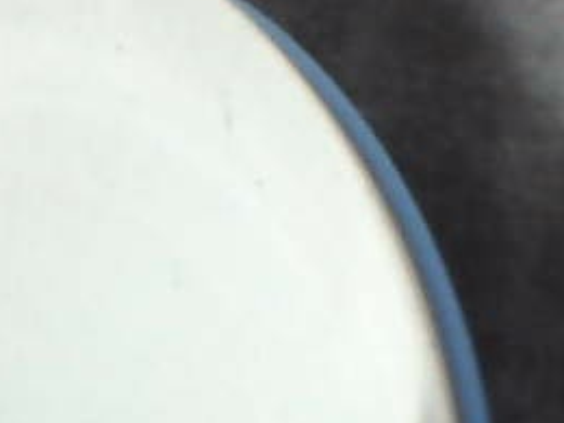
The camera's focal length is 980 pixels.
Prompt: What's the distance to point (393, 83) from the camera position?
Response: 16.2 centimeters

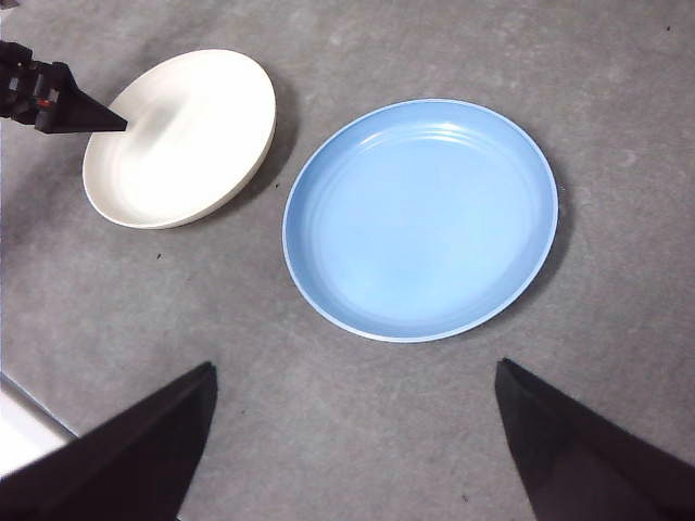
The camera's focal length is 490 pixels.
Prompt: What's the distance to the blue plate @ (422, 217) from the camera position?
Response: 37.4 centimeters

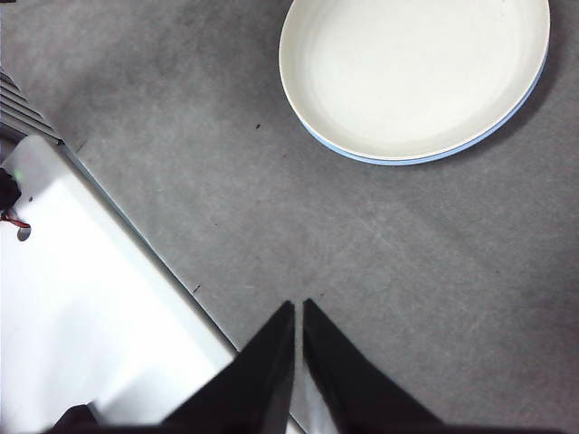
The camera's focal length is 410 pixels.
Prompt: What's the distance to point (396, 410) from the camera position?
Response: 6.9 centimeters

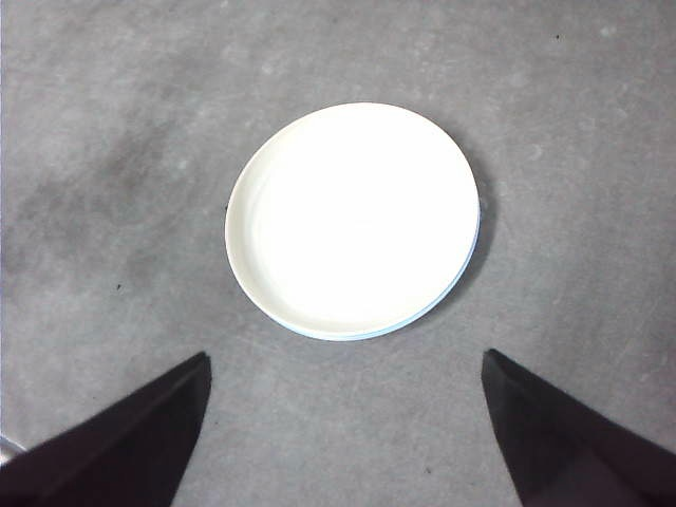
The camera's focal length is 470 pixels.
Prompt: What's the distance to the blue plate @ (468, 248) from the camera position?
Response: 34.8 centimeters

